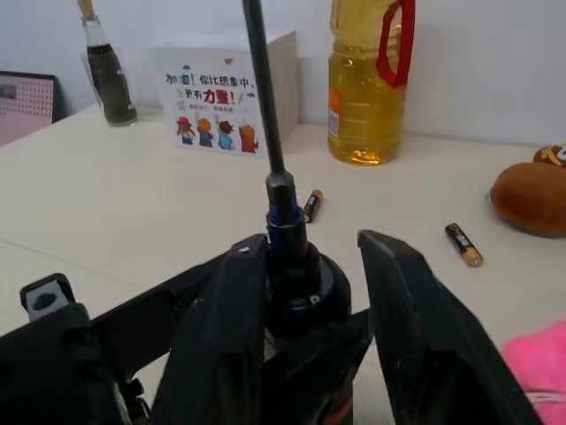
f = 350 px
From the camera's point of view, is the point at <523, 338> or the point at <393, 67> farther away? Return JSON.
Answer:
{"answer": "point at <393, 67>"}
Identify whichever of the point at <310, 51> and the point at <317, 275> lies farther from the camera. Return JSON.
Answer:
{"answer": "point at <310, 51>"}
So how far away from us is the point at <103, 383> in this picture in cm? No need to be exact. Return JSON.
Answer:
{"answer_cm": 8}
depth from camera for the point at <365, 243>
Measure in cm. No need to be exact. Return JSON.
Answer:
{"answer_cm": 10}
Along the viewing direction, how far away is the point at <169, 297> in cm? No need to be exact. Return JSON.
Answer:
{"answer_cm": 11}
The point at <317, 275> to the point at <393, 67>, how far in cm? No need to be exact. Return JSON.
Answer:
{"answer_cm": 37}
